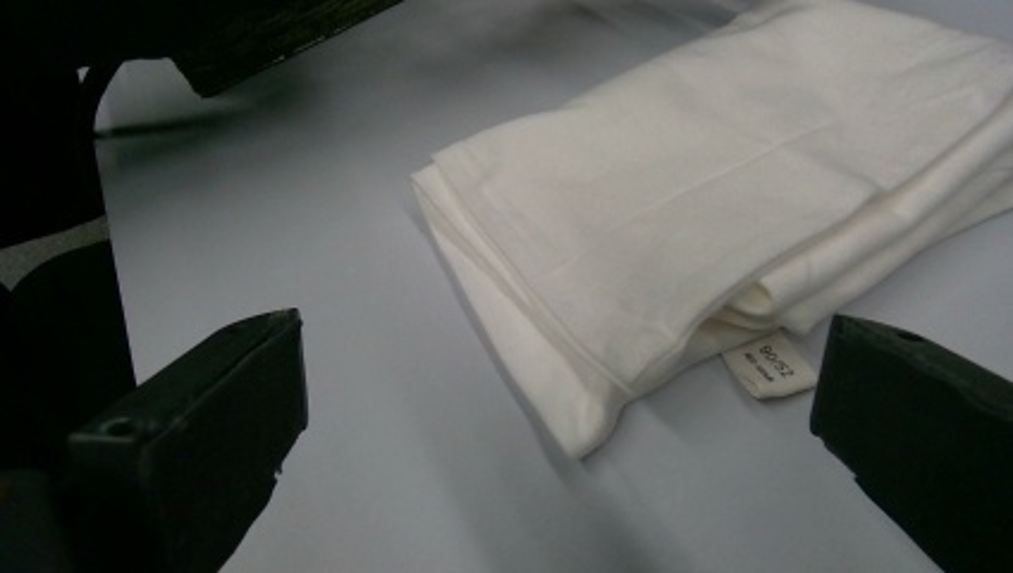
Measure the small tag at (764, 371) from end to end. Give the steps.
Actual size ~ 2.1 cm
Opposite edges: (739, 381), (802, 357)
Size in the image = sqrt((802 - 739)**2 + (381 - 357)**2) = 67 px
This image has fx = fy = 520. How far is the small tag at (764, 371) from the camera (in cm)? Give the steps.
Distance = focal length * actual size / size in the image = 520 * 2.1 / 67 = 16.3 cm
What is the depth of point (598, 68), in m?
0.272
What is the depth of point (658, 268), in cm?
16.3
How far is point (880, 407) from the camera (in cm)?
7.6
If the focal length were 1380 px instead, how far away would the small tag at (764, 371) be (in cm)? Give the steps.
Distance = focal length * actual size / size in the image = 1380 * 2.1 / 67 = 43.3 cm
